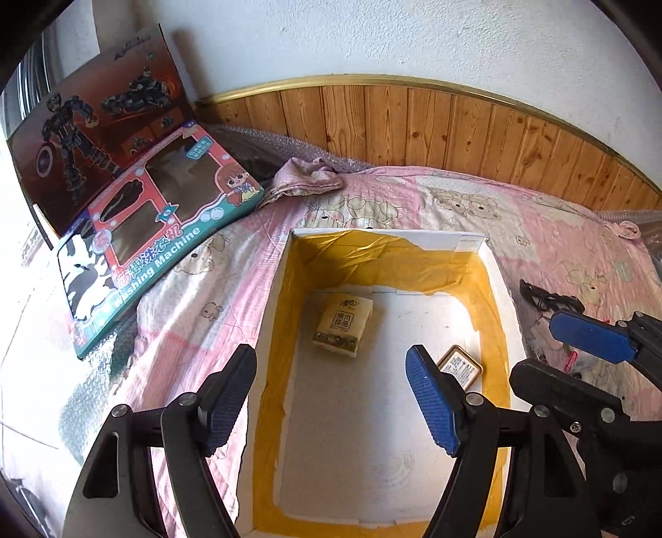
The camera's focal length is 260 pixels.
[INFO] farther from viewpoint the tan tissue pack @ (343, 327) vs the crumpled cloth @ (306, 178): the crumpled cloth
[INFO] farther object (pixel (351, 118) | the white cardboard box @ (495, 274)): pixel (351, 118)
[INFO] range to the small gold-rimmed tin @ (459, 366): 23.2 cm
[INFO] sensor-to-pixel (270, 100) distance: 46.2 cm
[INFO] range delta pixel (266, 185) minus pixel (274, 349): 26.9 cm
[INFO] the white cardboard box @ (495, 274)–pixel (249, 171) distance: 53.8 cm
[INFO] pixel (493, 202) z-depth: 46.7 cm
